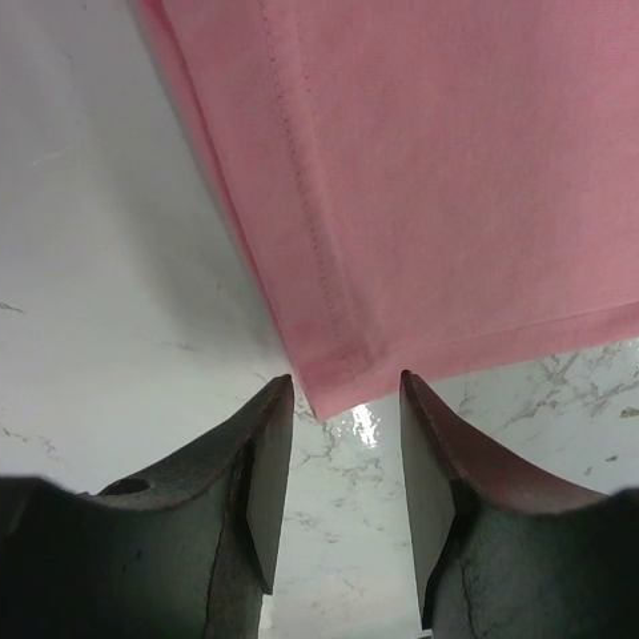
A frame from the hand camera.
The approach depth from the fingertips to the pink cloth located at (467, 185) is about 28 mm.
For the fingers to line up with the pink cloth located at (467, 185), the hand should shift 31 mm right.
